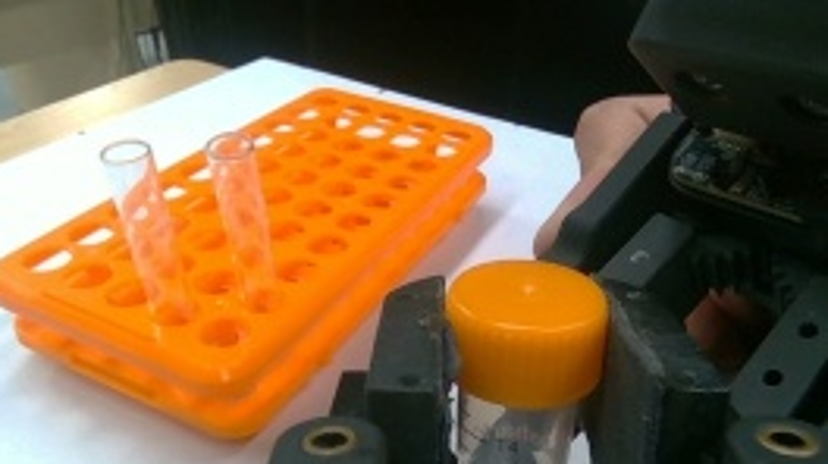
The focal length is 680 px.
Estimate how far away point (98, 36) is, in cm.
166.5
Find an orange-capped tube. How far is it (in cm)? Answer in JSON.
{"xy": [525, 305], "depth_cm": 9.3}
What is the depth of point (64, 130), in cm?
51.6
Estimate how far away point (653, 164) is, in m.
0.138
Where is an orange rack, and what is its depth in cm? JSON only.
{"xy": [368, 161], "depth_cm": 35.8}
